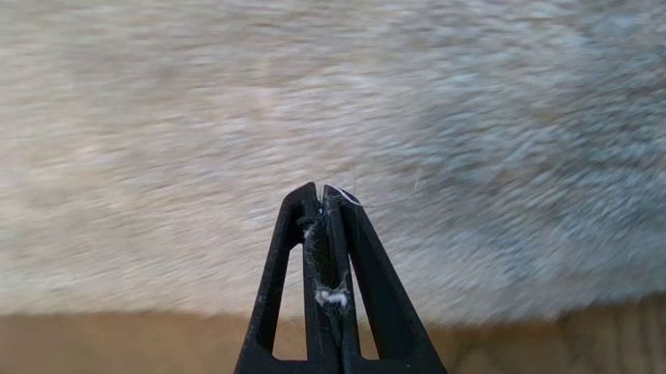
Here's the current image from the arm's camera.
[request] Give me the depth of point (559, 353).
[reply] Estimated at 29.4 centimetres.
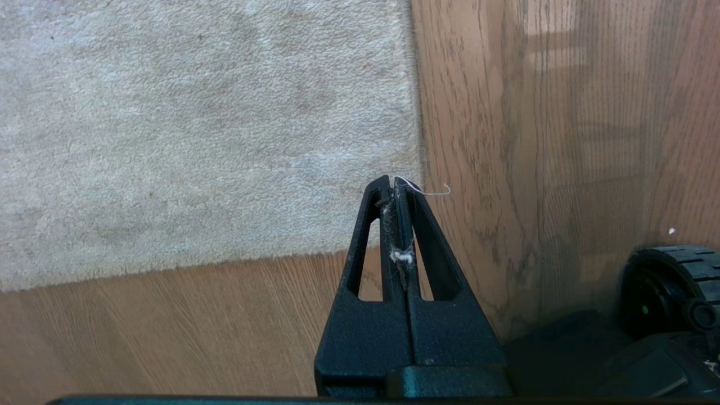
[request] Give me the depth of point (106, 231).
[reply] Estimated at 49.1 centimetres.
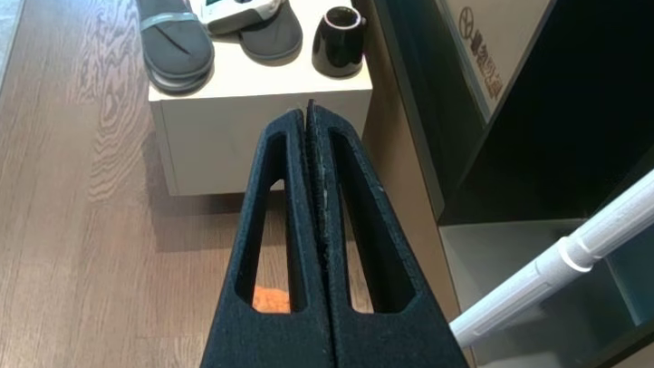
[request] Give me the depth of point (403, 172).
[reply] Estimated at 103.1 centimetres.
